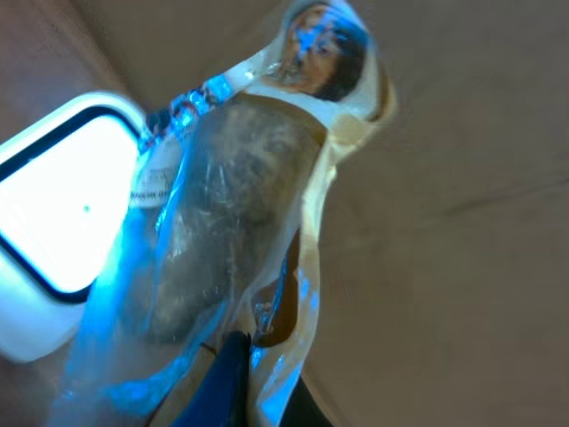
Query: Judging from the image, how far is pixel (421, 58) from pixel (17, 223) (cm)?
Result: 20.5 centimeters
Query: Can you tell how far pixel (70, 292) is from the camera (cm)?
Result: 17.3 centimeters
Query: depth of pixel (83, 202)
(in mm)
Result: 180 millimeters
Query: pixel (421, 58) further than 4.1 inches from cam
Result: Yes
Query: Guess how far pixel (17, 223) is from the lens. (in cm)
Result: 16.6 centimeters
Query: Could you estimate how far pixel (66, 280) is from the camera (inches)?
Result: 6.8 inches
